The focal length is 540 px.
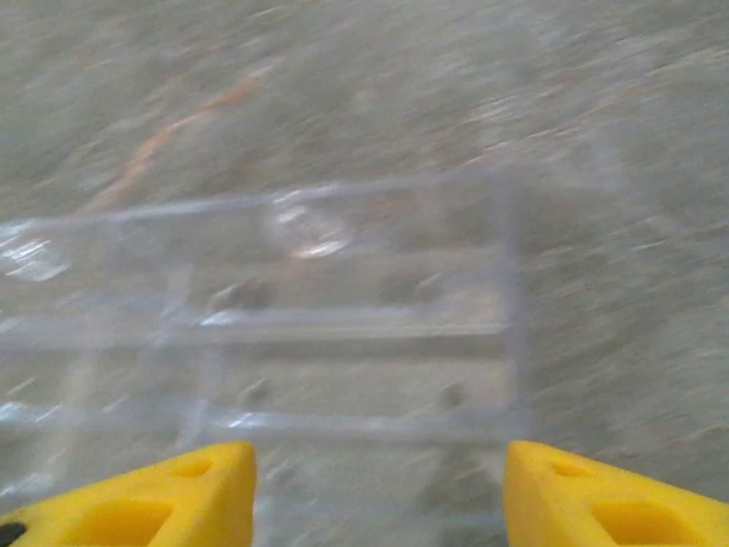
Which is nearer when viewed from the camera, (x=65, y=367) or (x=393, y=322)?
(x=393, y=322)

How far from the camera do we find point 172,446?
228 millimetres

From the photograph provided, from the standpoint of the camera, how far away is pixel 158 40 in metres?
0.306

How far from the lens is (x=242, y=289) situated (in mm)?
239

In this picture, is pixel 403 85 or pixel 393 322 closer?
pixel 393 322

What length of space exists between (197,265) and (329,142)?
83mm

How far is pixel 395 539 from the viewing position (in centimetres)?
18.8

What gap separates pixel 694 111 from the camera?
0.639 ft

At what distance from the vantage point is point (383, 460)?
19.7 centimetres

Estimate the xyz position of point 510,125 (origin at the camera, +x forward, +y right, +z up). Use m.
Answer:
(0.218, 0.059, 0.060)

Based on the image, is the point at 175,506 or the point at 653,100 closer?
the point at 175,506

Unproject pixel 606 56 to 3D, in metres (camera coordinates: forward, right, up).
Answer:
(0.213, 0.097, 0.087)

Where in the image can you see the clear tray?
[346, 310]

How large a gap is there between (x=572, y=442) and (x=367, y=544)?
0.079 meters

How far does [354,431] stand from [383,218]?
8.5 cm

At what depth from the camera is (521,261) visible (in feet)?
0.660

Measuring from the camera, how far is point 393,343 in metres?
0.209

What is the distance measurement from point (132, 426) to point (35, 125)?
0.198 metres
